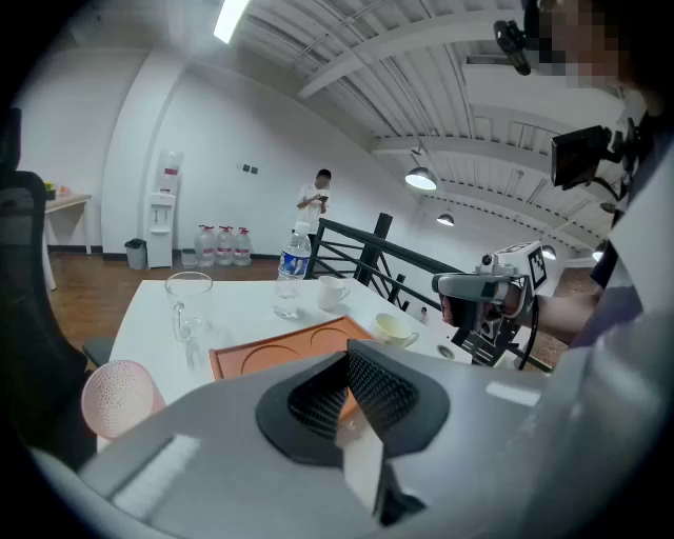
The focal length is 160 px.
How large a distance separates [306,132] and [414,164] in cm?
247.9

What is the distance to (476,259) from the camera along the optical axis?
365.7 centimetres

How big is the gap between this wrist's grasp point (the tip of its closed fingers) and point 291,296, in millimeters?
282

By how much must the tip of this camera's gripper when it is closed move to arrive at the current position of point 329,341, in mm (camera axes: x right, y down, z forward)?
(-28, 70, 139)

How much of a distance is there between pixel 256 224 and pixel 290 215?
1.851 feet

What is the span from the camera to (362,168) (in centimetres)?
292.8

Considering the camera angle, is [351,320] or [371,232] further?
[371,232]

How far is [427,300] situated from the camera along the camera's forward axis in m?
0.86

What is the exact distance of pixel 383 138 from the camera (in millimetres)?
2570

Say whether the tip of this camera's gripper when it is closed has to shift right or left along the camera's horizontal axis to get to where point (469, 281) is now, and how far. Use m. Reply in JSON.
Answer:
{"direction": "right", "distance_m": 0.138}

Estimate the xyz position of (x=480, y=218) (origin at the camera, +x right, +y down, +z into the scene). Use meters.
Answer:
(3.956, -1.386, 3.568)

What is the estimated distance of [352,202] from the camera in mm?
3105

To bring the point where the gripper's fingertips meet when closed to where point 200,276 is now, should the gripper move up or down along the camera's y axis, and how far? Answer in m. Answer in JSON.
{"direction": "up", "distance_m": 0.036}

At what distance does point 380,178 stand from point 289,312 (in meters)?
3.76

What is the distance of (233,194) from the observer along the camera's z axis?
184.1 cm

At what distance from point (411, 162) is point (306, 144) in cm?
236.1

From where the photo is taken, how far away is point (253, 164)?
6.019 feet

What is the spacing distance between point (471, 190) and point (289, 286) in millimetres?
4416

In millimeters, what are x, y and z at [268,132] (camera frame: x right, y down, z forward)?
(-1033, -1911, 1731)

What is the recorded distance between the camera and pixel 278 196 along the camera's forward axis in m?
2.25

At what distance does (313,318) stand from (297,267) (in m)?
0.15

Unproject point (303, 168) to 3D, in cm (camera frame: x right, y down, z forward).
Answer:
(-60.1, -158.3, 229.2)

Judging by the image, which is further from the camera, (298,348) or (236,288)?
(236,288)

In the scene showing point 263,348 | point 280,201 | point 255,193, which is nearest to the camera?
point 263,348

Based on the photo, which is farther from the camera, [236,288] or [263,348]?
[236,288]

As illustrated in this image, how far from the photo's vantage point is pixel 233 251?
1.99 meters

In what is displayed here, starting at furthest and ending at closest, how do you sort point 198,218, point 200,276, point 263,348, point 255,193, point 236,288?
point 255,193 → point 198,218 → point 236,288 → point 200,276 → point 263,348
